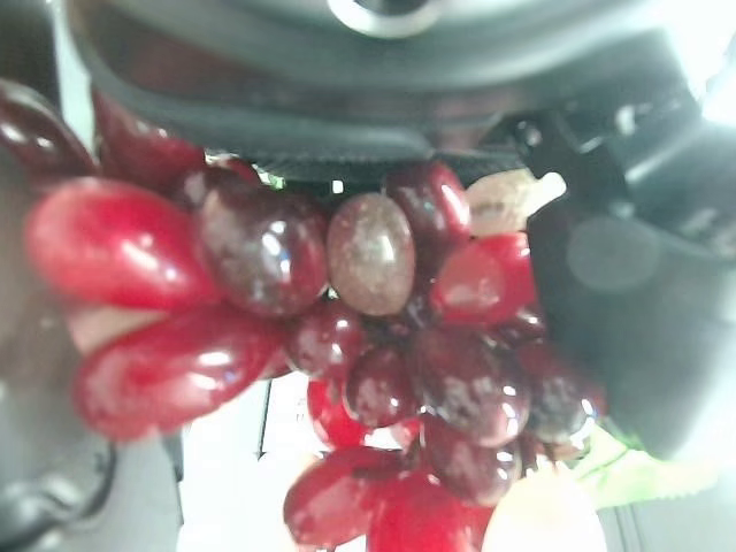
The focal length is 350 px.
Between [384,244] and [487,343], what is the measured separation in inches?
1.17

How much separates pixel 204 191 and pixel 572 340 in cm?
8.4

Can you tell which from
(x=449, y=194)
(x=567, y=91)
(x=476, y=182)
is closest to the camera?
(x=567, y=91)

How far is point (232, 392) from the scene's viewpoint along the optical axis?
7.4cm

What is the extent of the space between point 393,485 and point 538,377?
4.3 cm

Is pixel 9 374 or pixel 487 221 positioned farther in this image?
pixel 487 221

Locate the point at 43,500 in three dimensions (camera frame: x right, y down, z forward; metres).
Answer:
(-0.082, 0.050, 0.081)

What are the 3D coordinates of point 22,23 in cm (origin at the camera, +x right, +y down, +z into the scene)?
(-9.1, -6.6, 8.3)

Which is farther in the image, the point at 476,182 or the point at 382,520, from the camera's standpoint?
the point at 476,182

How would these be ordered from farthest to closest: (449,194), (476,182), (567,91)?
1. (476,182)
2. (449,194)
3. (567,91)

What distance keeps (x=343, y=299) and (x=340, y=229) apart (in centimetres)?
1.6

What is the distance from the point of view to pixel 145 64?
0.157ft

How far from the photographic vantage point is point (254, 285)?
0.071m

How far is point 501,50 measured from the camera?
1.82 inches

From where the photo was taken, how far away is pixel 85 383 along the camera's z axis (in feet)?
0.211

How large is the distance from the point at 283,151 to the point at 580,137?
5.1 cm

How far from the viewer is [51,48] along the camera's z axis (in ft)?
0.302

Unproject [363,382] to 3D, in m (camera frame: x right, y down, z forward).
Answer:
(-0.005, 0.021, 0.079)

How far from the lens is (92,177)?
74 millimetres

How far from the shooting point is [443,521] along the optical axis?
0.255 ft

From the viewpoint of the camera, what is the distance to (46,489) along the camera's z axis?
0.080 meters

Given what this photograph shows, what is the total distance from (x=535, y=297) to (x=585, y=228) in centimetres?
1.8
